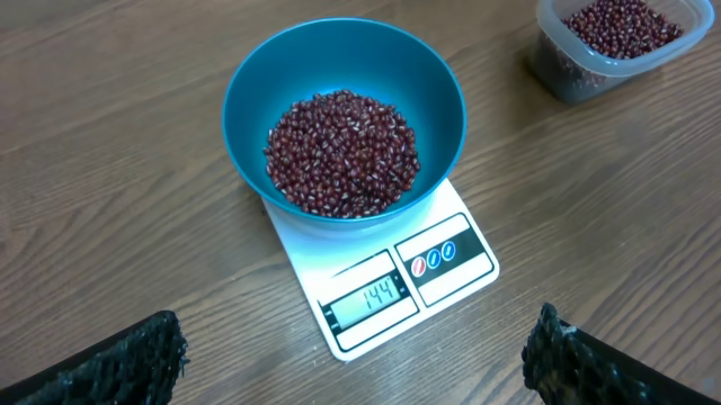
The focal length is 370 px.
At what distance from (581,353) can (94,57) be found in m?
0.493

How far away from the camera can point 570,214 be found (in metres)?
0.336

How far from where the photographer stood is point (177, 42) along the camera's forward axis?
0.399 metres

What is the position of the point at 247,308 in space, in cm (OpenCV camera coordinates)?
(-9.2, 8.4, 29.3)

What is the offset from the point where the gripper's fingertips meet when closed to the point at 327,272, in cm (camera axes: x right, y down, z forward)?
(-2.6, 2.0, 19.2)

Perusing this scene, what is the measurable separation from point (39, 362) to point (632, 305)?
0.473 metres

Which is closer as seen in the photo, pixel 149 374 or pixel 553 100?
pixel 149 374

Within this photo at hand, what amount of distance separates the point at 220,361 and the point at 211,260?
81 millimetres

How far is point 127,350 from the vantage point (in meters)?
0.075

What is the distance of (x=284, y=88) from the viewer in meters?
0.301

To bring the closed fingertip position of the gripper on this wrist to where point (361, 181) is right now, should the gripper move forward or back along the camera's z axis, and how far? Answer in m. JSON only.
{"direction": "forward", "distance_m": 0.185}

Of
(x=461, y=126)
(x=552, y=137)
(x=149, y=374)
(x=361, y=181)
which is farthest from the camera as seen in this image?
(x=552, y=137)

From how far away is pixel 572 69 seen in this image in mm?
339

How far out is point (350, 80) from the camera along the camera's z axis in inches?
12.57

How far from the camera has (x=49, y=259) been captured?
302 mm

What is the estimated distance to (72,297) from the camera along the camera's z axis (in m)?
0.291

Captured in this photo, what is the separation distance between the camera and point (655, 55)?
0.322 metres

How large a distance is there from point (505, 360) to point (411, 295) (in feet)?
0.294

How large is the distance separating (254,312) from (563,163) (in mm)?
318

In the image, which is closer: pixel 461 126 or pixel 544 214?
pixel 461 126

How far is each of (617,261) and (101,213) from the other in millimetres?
458

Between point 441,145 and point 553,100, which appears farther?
point 553,100

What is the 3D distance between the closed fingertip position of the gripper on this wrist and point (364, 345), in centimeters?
19.1

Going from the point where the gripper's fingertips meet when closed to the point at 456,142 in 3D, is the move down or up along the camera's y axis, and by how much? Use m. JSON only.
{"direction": "up", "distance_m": 0.076}

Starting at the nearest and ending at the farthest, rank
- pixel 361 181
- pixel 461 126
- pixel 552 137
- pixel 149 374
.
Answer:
1. pixel 149 374
2. pixel 461 126
3. pixel 361 181
4. pixel 552 137

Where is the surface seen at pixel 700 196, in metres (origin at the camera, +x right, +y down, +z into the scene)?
(0.326, -0.007, 0.349)

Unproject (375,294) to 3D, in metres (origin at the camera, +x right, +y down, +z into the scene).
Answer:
(0.011, 0.070, 0.284)
